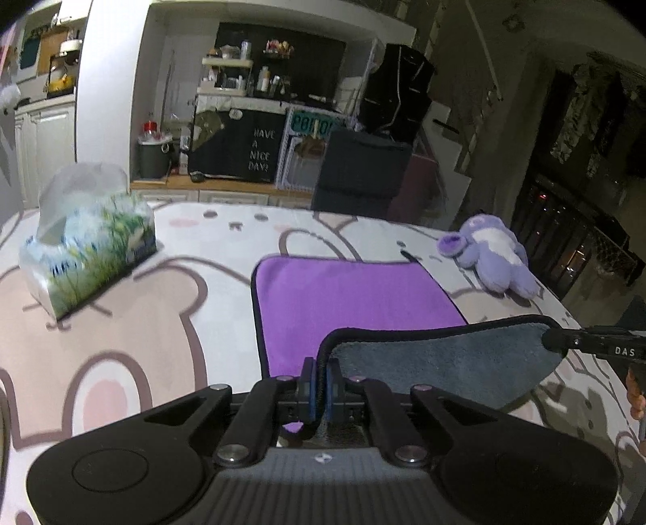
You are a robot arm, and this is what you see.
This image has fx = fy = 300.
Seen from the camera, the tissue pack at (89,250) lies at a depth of 24 cm.
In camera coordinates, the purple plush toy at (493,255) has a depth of 50 cm.
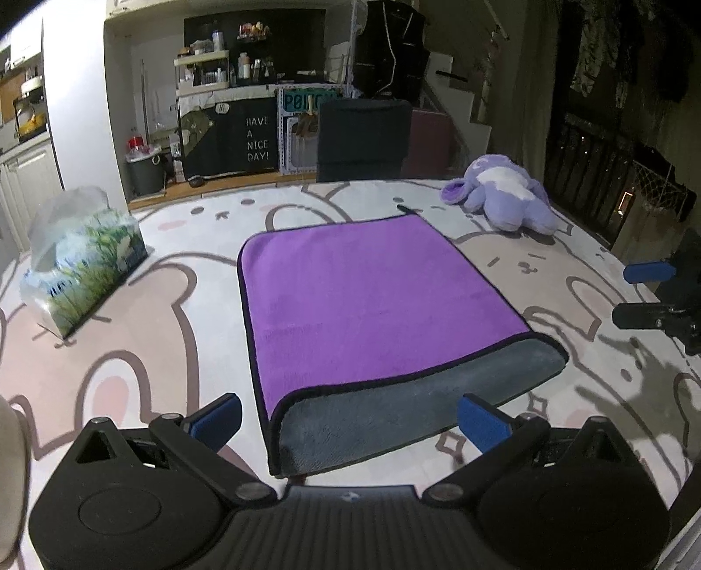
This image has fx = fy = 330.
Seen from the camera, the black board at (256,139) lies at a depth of 176 cm.
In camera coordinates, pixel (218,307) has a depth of 33 cm.
